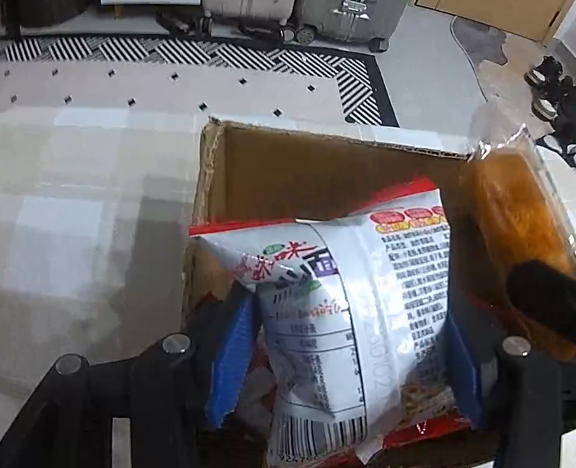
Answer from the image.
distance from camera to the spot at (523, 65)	1.775 m.
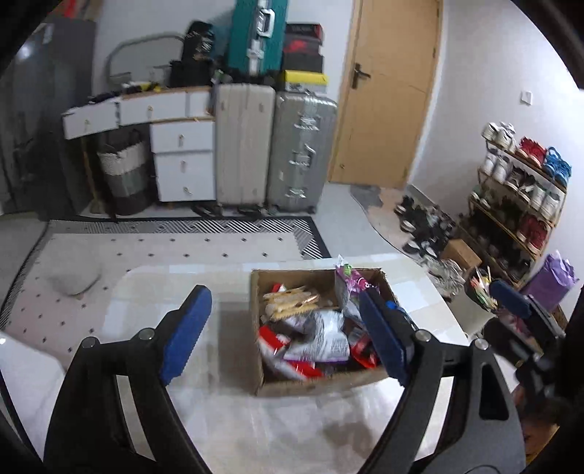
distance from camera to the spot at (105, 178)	1.156 m.
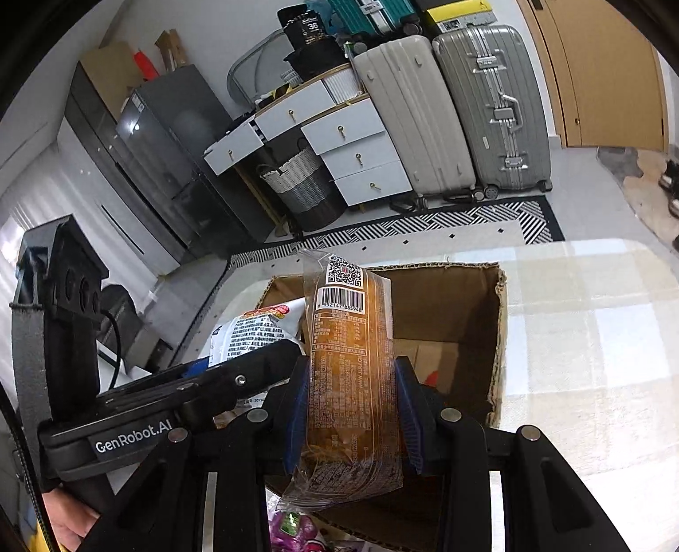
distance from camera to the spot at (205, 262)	2.749 m.
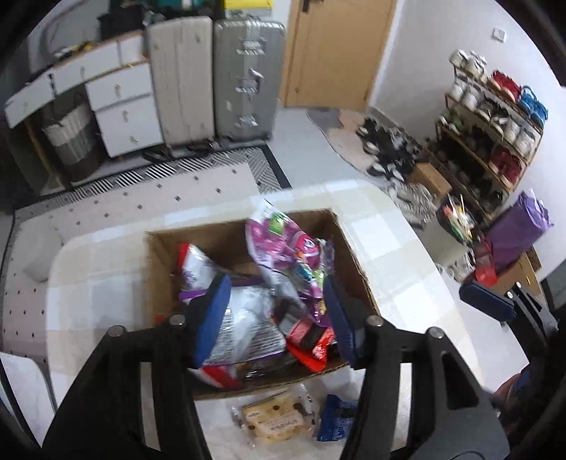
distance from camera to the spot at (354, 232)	0.402 m.
